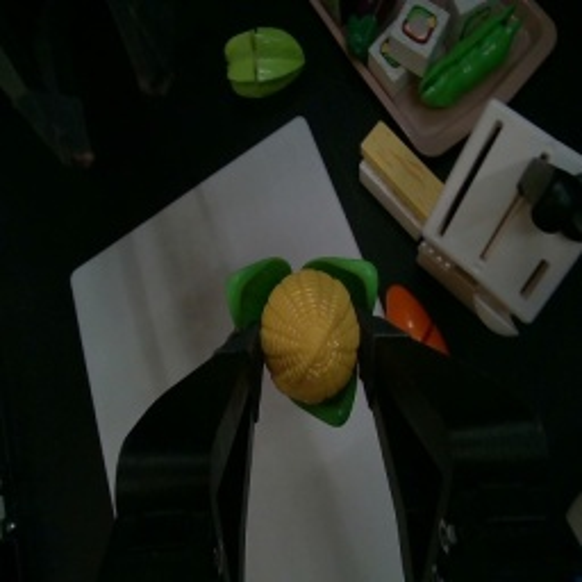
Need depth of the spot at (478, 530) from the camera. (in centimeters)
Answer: The depth is 6.7 centimeters.
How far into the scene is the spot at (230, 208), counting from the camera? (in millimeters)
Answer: It's roughly 304 millimeters from the lens.
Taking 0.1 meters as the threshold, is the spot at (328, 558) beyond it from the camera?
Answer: yes
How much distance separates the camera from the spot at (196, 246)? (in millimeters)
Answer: That's 302 millimeters.
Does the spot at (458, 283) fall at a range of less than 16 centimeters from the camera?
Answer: no
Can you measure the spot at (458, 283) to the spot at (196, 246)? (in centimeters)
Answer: Roughly 20.3 centimeters.
